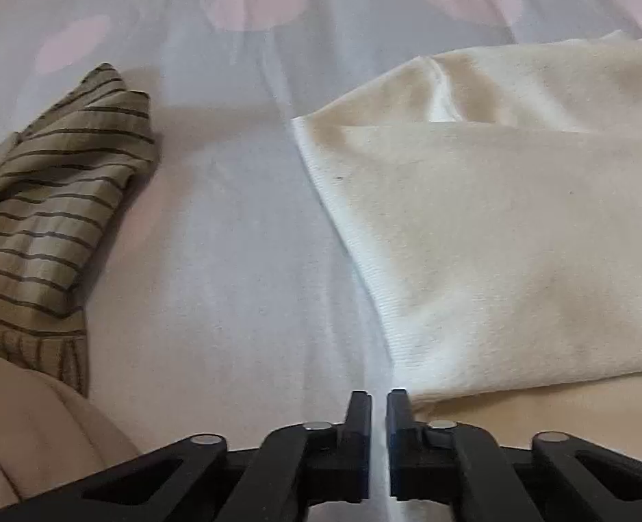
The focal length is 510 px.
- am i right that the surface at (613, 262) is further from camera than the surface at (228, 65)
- No.
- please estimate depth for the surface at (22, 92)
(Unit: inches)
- 12.7 in.
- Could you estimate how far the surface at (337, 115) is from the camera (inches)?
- 9.8 in.
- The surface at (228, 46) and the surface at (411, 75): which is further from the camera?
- The surface at (228, 46).
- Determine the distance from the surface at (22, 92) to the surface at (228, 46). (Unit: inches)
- 6.6 in.
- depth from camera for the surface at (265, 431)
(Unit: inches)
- 7.1 in.
